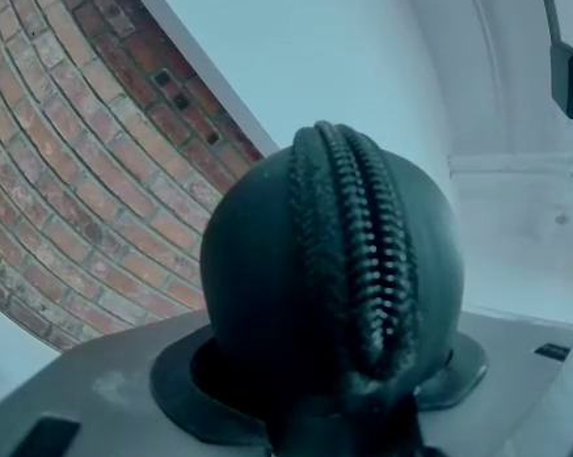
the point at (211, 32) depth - 28.2 cm
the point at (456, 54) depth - 83.6 cm
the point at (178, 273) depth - 48.6 cm
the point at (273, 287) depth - 7.7 cm
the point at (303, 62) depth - 40.8 cm
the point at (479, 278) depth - 196.2 cm
